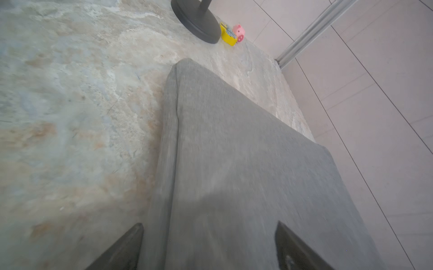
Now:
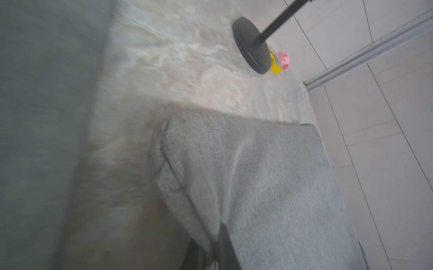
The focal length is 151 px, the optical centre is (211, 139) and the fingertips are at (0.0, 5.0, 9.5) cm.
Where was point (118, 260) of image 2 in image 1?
out of view
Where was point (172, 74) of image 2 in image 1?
[75, 26]
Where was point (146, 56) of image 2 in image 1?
[38, 7]
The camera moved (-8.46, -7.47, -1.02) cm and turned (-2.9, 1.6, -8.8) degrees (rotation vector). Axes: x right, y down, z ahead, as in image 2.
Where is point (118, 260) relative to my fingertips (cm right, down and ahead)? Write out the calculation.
Match in image 1: out of view, so can't triangulate
Depth ≈ 8.7 cm
Right of the camera ≈ -5.4 cm
Down from the camera ≈ 6.5 cm
From the fingertips = (right, down, depth) - fingertips = (-5.4, 6.5, 8.7) - (0.0, 5.0, 9.5) = (-5.4, 1.5, -0.8) cm
Would closing now pinch that exact spot? no
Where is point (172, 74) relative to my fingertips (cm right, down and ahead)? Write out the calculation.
Match in image 1: (75, 26)
Lens distortion: small
Corrected for the turn = (75, 26) rotated by (2.9, -1.6, 8.8) degrees = (82, -11)
Parallax in x = 82 - 172 = -90 px
Pixels from centre = 82 - 211 = -129 px
Depth = (focal length × move right - pixels from centre × move ahead) / parallax = (151 × (-8.46) - (-129) × (-1.02)) / (-90) = (-1277.46 - 131.58) / (-90) = -1409.04 / (-90) = 15.7 cm
Right of the camera ≈ -4.1 cm
Down from the camera ≈ -6.4 cm
From the fingertips = (right, down, depth) - fingertips = (-4.1, -6.4, 15.7) - (0.0, 5.0, 9.5) = (-4.1, -11.4, 6.2) cm
Would closing now pinch that exact spot? no
